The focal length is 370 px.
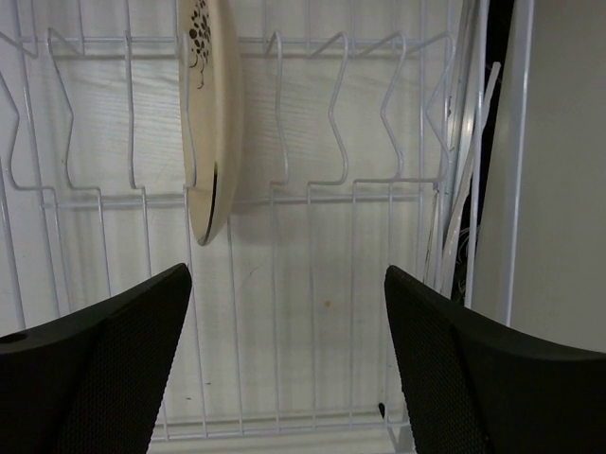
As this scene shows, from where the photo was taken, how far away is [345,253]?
0.306 m

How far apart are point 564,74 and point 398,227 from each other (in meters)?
0.155

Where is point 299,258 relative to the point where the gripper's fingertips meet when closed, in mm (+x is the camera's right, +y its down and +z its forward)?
(3, 5, 155)

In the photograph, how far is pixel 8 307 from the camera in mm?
296

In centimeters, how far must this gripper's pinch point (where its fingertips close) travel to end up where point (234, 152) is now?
5.8

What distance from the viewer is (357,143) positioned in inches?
11.46

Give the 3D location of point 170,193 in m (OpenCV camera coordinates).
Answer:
(-0.103, -0.031, 0.289)

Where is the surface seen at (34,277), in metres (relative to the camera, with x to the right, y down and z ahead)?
(-0.215, 0.036, 0.293)

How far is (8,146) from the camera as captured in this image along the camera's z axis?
0.900 feet

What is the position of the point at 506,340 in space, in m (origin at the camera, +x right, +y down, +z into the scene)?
(0.042, 0.022, 0.075)

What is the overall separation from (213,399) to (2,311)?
18.5 centimetres

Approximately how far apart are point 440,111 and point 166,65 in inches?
8.38

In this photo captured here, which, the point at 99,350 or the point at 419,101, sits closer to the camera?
the point at 99,350

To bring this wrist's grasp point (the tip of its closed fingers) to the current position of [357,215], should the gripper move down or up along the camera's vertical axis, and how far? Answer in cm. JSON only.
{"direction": "up", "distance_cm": 3.1}

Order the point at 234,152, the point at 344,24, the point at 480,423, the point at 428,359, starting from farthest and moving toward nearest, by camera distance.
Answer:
the point at 344,24 > the point at 234,152 > the point at 428,359 > the point at 480,423

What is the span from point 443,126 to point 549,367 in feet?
0.903

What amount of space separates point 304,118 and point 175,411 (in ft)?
0.887

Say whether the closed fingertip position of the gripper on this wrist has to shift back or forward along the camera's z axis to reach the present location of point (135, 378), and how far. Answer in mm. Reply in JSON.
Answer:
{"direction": "back", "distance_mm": 49}

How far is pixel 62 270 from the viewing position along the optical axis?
0.963ft

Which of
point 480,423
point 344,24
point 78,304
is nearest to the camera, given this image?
point 480,423

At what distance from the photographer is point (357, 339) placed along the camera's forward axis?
1.048 feet

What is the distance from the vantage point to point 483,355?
0.224ft

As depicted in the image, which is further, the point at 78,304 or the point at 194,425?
the point at 194,425

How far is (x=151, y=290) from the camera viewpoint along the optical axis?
0.365ft

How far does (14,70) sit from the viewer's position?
0.267 metres

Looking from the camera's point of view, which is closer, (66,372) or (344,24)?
(66,372)
